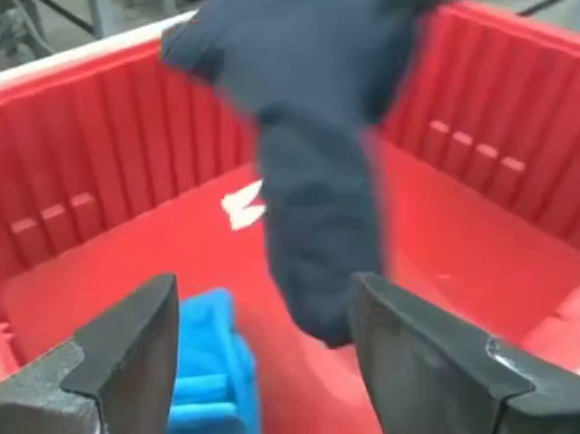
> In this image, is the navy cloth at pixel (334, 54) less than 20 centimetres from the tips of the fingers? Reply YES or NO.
YES
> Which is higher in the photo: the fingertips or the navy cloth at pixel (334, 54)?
the navy cloth at pixel (334, 54)
